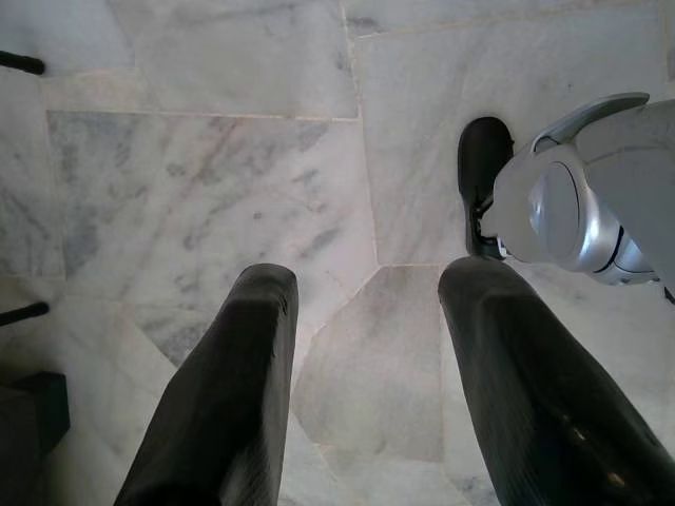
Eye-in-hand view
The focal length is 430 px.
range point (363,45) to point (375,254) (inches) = 11.2
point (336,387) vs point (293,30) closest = point (293,30)
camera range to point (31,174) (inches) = 28.3
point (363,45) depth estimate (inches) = 22.2
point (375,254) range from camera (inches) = 24.8
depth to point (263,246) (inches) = 26.2
